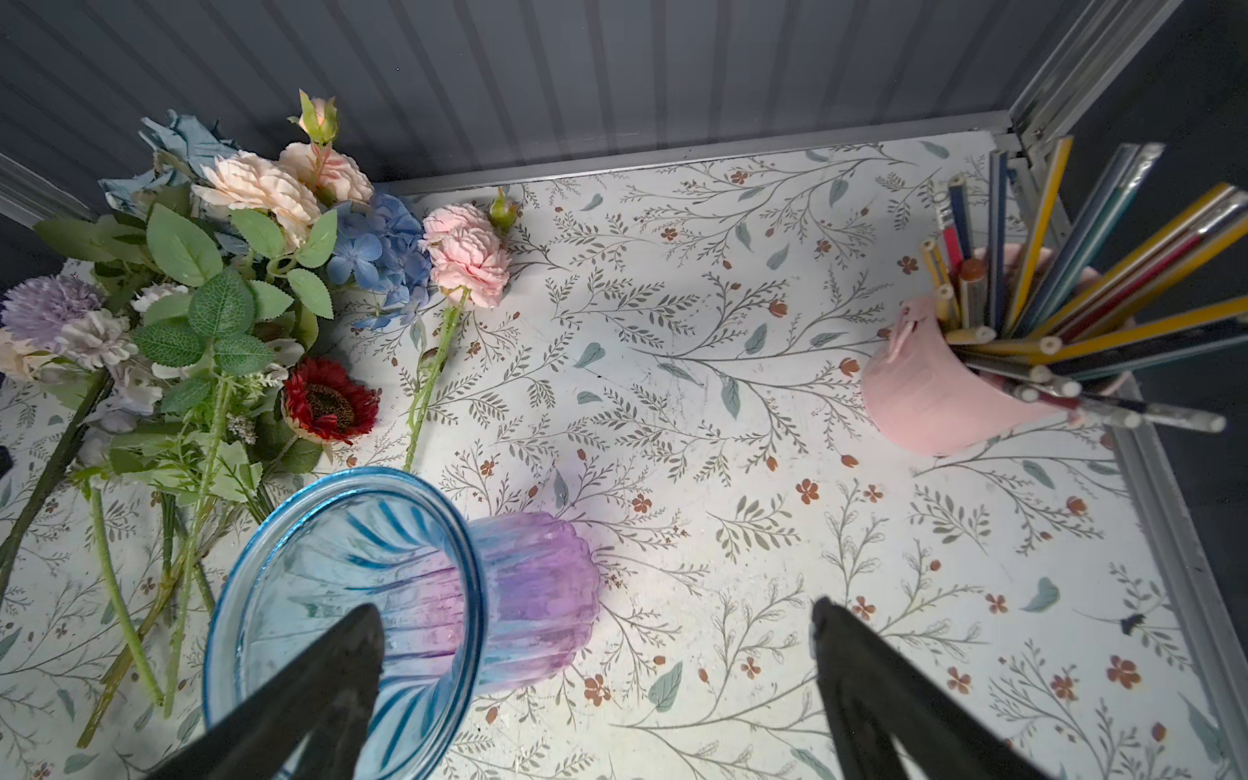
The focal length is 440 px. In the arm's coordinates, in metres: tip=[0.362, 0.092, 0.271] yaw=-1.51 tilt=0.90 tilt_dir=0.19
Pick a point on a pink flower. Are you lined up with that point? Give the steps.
Pink flower: pixel (461, 242)
Spot straight below the gripper: (652, 601)
Offset right in the picture ~ -0.144 m
Offset up in the picture ~ 0.264 m
Picture right, in the arm's axes = (cos(yaw), sin(yaw)) = (cos(-1.51), sin(-1.51)) = (0.061, -0.998)
Picture up, in the arm's axes = (-sin(yaw), cos(yaw)) = (0.998, 0.061)
Move = offset right * picture right + offset up * picture up = -0.144 * (0.061, -0.998) + 0.264 * (0.998, 0.061) = (0.255, 0.160) m
Goal = tip + move = (0.362, 0.092) + (0.255, 0.160) = (0.617, 0.252) m
Distance to move = sqrt(0.255**2 + 0.160**2) = 0.301 m
Lined up (within 0.02 m)? 0.301 >= 0.02, so no
